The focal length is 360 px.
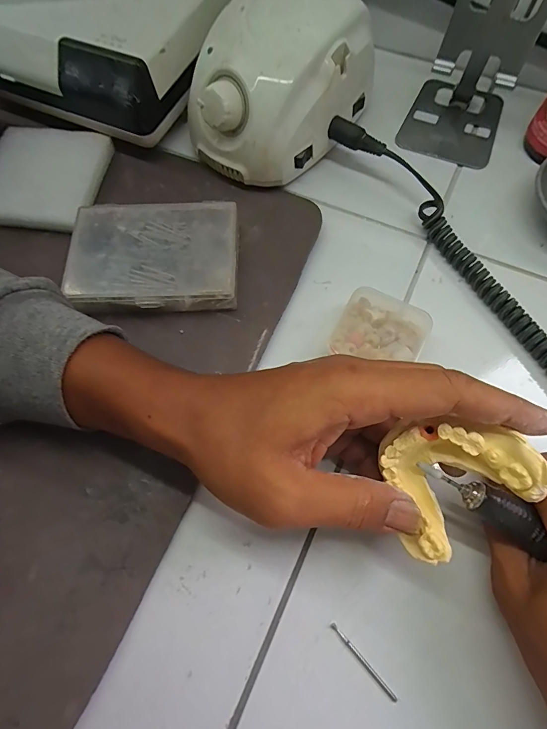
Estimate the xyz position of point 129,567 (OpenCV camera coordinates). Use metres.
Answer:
(-0.083, 0.118, 0.211)

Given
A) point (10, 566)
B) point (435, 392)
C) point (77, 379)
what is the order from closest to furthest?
1. point (435, 392)
2. point (77, 379)
3. point (10, 566)

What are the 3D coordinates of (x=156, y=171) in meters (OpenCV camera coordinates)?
(-0.097, -0.161, 0.302)

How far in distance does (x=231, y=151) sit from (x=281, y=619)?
31.2cm

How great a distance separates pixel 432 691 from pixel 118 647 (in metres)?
0.167

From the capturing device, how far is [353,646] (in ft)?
0.638

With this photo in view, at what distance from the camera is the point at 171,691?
19.4 centimetres

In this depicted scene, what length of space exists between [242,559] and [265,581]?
17 mm

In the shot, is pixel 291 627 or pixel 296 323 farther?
pixel 296 323

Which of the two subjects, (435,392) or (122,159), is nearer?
(435,392)

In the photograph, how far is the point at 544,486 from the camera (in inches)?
6.01

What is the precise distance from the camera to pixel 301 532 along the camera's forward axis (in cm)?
21.5

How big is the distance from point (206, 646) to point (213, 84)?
347 millimetres

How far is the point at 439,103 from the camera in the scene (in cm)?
32.4

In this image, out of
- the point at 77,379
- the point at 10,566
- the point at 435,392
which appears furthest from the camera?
the point at 10,566

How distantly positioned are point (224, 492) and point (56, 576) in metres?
0.131

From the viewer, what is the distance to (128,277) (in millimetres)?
256

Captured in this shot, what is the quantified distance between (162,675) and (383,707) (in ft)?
0.382

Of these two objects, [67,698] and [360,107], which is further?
[360,107]

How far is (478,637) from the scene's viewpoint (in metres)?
0.194

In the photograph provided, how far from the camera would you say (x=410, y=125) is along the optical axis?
12.54 inches

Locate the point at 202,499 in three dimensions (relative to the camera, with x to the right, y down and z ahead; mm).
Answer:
(-43, 82, 221)

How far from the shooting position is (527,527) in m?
0.172
